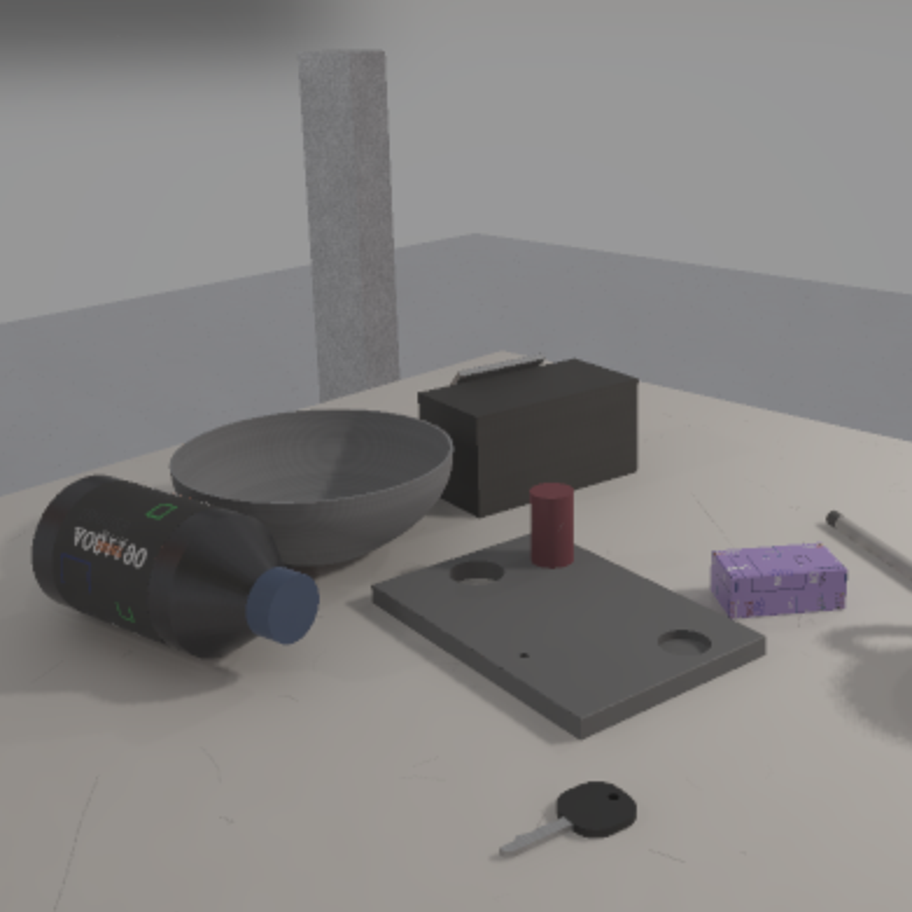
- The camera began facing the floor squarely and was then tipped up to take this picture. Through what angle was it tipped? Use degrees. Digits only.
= 70
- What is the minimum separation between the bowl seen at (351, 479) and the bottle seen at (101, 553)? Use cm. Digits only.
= 0.8
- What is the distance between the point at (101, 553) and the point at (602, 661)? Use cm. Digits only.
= 22.1
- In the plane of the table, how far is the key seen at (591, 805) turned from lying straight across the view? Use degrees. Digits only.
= 32
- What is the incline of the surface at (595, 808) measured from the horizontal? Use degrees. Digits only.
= 1
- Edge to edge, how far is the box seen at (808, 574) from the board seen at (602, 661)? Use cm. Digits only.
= 1.2
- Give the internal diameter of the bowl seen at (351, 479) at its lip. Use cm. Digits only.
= 14.3
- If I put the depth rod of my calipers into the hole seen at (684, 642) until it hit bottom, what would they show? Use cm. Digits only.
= 0.4
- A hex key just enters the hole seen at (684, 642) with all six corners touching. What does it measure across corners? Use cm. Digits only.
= 2.3
